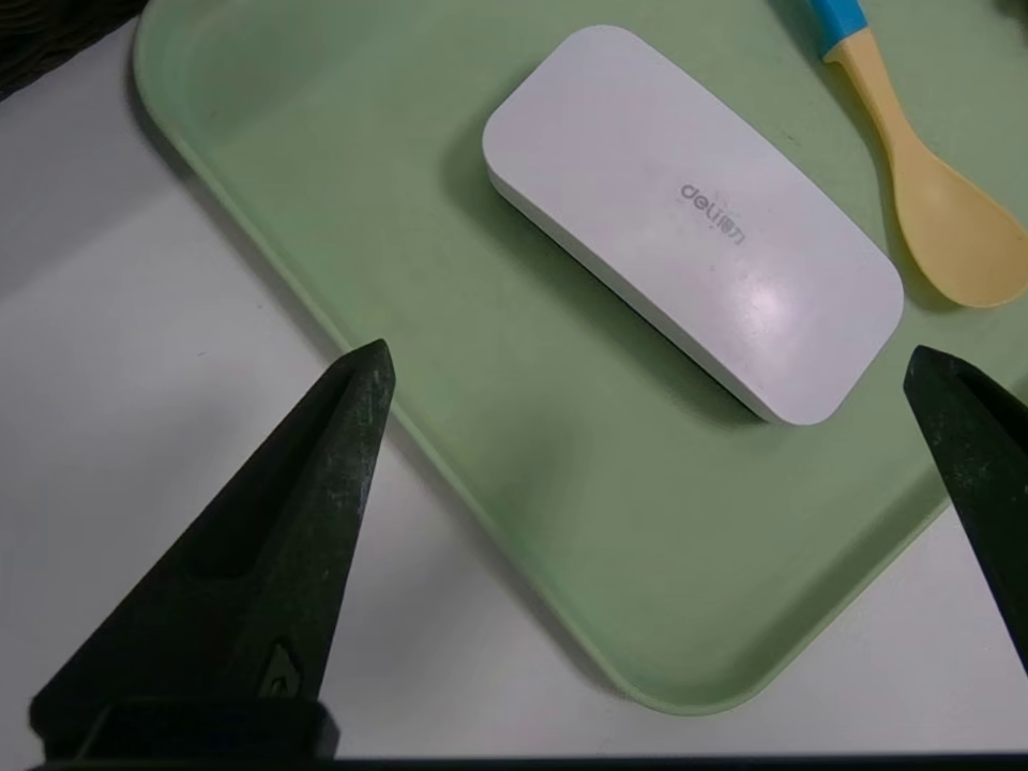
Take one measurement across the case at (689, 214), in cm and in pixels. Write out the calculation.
True span ≈ 12.9 cm
Edge pixels: (528, 76), (866, 367)
Span in pixels = √((866 - 528)² + (367 - 76)²) = 446 px
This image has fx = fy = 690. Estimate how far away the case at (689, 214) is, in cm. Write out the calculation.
Depth = focal length × true span / span in pixels = 690 × 12.9 / 446 = 20.0 cm
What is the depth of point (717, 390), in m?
0.220
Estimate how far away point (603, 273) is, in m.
0.197
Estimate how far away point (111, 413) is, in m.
0.195
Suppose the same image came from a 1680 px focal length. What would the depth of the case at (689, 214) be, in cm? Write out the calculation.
Depth = focal length × true span / span in pixels = 1680 × 12.9 / 446 = 48.6 cm
